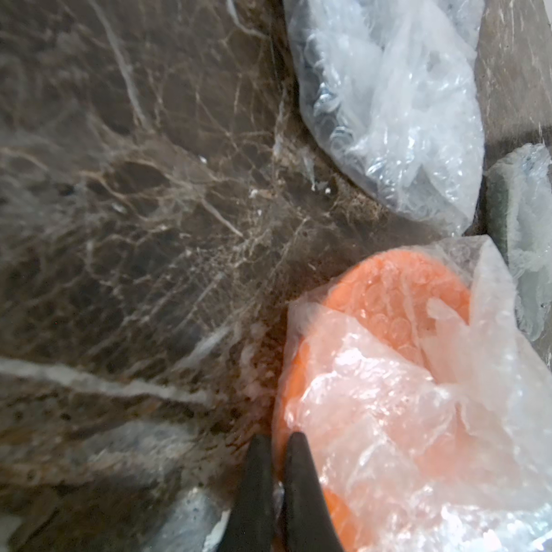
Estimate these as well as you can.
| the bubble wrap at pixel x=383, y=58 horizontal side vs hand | Right. |
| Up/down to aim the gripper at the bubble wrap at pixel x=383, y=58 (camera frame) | Up. |
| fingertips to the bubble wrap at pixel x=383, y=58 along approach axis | 7 cm. |
